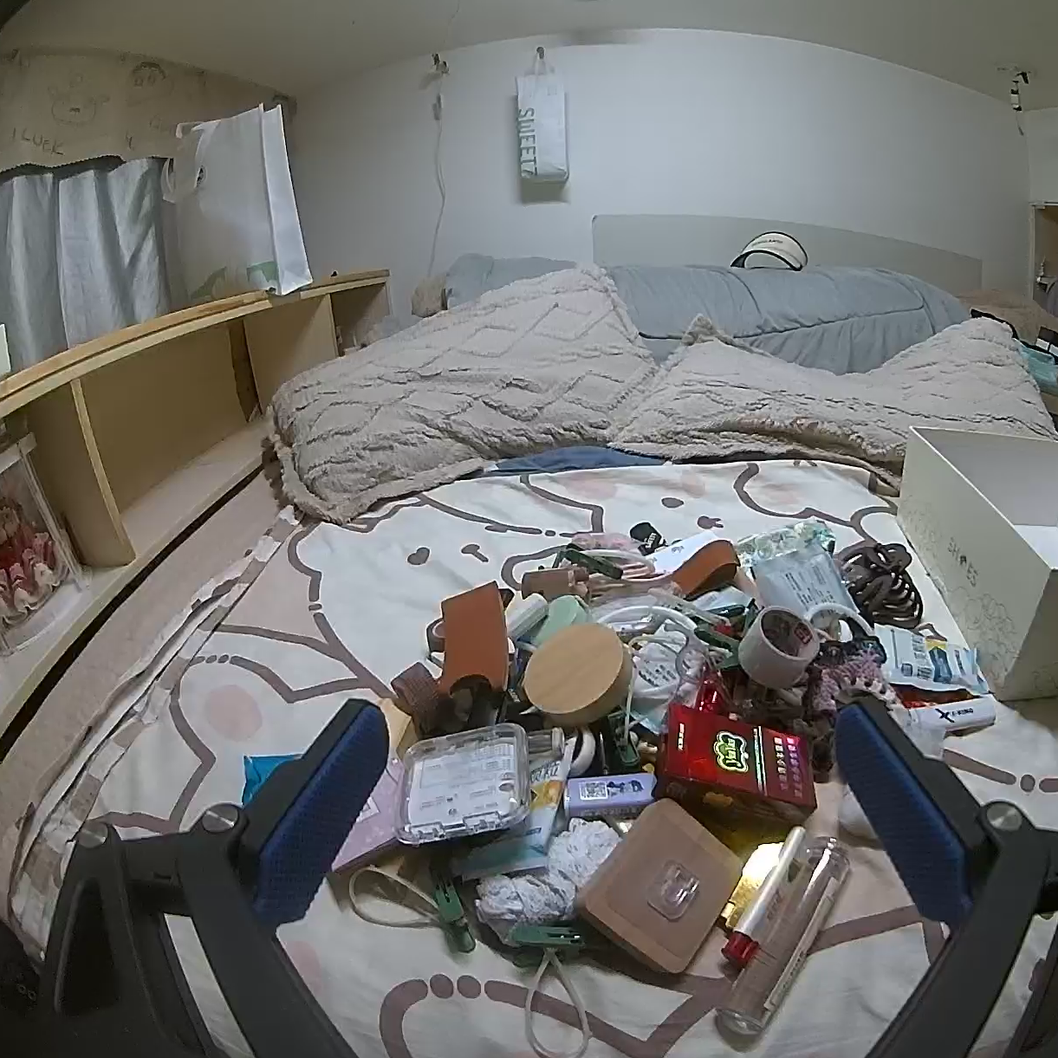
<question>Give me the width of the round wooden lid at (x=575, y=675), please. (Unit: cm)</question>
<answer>around 6.8 cm</answer>
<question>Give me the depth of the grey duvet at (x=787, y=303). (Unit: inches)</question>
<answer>around 37.6 in</answer>
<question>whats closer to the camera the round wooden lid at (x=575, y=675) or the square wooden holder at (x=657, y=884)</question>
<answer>the square wooden holder</answer>
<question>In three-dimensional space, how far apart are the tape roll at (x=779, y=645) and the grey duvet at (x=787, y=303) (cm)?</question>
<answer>around 88.9 cm</answer>
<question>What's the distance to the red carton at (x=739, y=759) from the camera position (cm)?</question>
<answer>around 26.1 cm</answer>
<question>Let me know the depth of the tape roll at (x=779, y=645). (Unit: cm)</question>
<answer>around 31.6 cm</answer>
